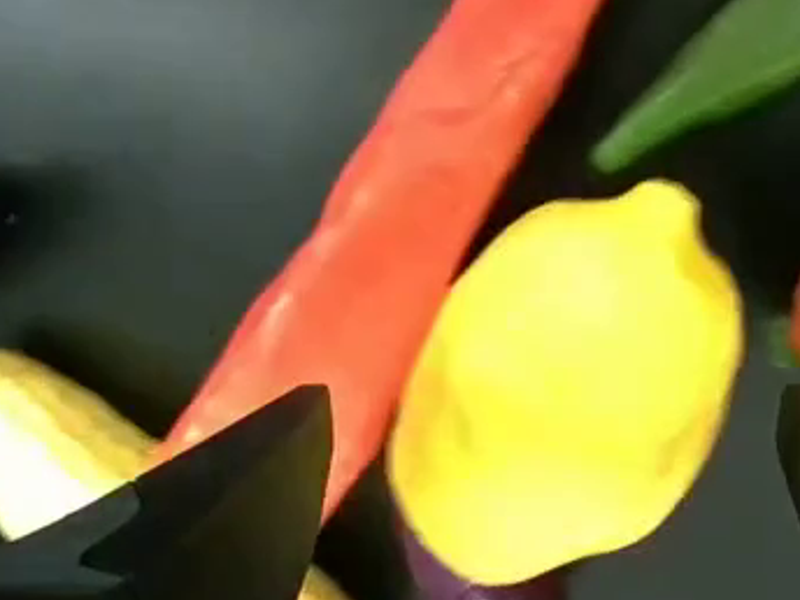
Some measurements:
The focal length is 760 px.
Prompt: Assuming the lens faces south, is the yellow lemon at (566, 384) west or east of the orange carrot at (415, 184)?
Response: west

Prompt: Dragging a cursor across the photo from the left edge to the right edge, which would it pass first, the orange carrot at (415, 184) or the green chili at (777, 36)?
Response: the orange carrot

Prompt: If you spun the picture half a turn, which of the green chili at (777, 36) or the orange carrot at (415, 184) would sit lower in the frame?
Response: the green chili

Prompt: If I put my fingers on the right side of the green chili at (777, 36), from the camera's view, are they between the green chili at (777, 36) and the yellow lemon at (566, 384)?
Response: no

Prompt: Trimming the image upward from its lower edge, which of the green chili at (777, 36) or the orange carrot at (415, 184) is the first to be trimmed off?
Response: the orange carrot

